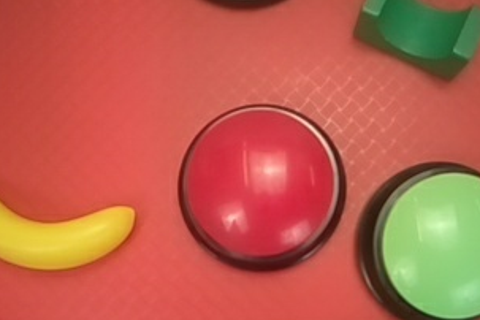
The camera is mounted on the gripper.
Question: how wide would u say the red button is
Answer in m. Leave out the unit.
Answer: 0.078

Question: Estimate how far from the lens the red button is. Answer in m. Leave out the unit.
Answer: 0.245

